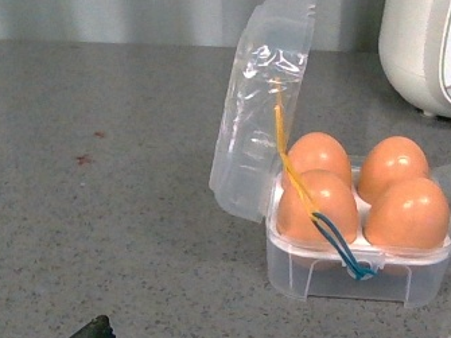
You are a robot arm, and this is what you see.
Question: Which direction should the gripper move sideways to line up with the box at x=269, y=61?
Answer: left

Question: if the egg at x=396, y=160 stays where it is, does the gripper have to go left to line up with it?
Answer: Nope

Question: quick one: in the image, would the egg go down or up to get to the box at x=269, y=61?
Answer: up

